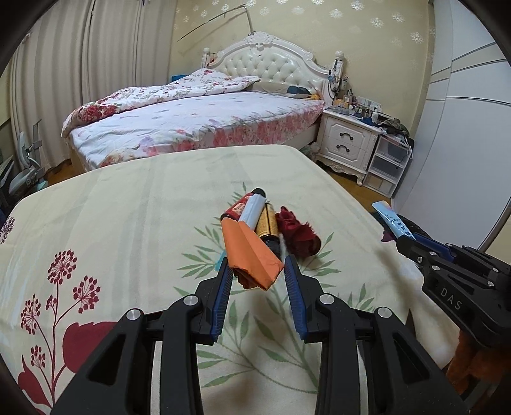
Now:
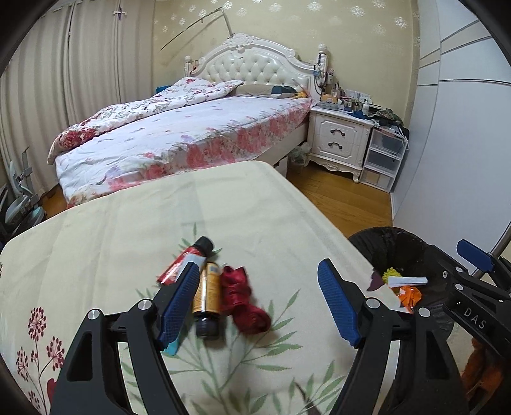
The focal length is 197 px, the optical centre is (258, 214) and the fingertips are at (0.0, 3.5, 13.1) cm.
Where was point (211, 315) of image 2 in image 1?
[273, 239]
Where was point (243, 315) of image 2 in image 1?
[304, 234]
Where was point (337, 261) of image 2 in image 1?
[358, 219]
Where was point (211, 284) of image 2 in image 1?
[272, 218]
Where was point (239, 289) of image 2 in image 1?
[294, 221]
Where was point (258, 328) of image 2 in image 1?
[310, 250]
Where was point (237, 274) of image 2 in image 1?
[290, 213]
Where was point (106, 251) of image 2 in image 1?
[157, 197]
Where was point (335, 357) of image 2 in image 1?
[365, 281]
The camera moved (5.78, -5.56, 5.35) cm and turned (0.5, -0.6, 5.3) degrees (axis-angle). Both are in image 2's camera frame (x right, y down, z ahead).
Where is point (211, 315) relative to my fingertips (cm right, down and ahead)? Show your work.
Same point in image 1: (273, 239)
Lens distortion: too large to triangulate
Estimated depth ≈ 13.7 cm
Right of the camera ≈ -3.7 cm
Down from the camera ≈ 8.0 cm
Offset = (right, down, depth) - fingertips = (-3.7, 8.0, 13.7) - (0.0, 3.5, 13.1) = (-3.7, 4.5, 0.6) cm
Between the fingers? no
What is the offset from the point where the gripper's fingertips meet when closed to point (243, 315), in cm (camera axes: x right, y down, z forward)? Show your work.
Same point in image 1: (304, 234)
Lens distortion: too large to triangulate
Estimated depth ≈ 12.8 cm
Right of the camera ≈ -1.1 cm
Down from the camera ≈ 7.3 cm
Offset = (right, down, depth) - fingertips = (-1.1, 7.3, 12.8) - (0.0, 3.5, 13.1) = (-1.1, 3.8, -0.3) cm
Between the fingers? no
